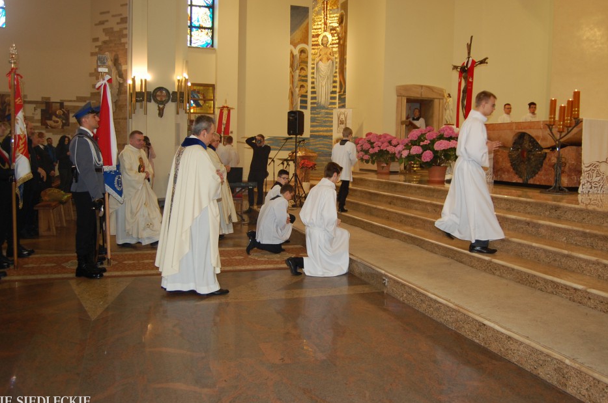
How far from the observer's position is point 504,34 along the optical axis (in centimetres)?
1386

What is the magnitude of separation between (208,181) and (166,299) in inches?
49.2

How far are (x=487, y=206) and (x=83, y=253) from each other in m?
4.50

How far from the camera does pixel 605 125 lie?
22.6 ft

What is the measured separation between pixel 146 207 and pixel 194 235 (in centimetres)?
296

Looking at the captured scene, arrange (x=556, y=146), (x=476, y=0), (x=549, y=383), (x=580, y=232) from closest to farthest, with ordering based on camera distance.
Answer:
1. (x=549, y=383)
2. (x=580, y=232)
3. (x=556, y=146)
4. (x=476, y=0)

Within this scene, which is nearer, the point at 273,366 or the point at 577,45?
the point at 273,366

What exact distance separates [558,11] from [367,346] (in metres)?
11.6

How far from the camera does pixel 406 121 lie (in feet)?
45.3

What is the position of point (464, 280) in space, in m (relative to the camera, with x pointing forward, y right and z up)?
(5.06, 1.61, -0.79)

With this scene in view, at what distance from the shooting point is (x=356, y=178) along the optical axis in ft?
36.8

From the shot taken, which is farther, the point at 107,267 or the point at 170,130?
the point at 170,130

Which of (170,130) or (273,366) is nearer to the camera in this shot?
(273,366)

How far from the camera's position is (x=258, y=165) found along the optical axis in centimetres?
1185

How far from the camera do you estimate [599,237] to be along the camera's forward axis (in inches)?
192

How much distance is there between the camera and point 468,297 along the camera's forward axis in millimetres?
4475

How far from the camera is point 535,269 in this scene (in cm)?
478

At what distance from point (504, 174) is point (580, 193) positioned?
1950 mm

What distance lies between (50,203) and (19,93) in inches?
128

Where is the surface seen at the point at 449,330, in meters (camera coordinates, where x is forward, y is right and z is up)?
(4.24, 1.22, -1.08)

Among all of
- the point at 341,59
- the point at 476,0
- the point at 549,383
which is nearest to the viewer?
the point at 549,383

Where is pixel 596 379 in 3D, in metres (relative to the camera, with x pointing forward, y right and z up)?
(2.94, 1.71, -1.04)

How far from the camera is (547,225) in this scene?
5.47 meters
